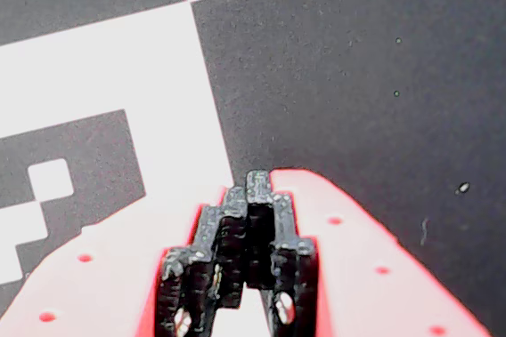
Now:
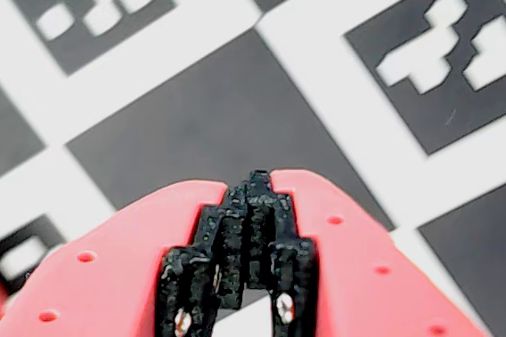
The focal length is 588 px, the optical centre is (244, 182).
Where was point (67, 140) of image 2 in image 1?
out of view
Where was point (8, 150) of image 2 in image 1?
out of view
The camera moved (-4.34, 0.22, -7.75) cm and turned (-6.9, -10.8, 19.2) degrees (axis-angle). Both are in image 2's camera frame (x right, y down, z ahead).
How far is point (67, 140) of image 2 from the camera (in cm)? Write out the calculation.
Same point in image 1: out of view, so can't triangulate
Estimated depth ≈ 27.2 cm
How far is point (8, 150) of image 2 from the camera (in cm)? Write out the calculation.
Same point in image 1: out of view, so can't triangulate
Estimated depth ≈ 27.9 cm
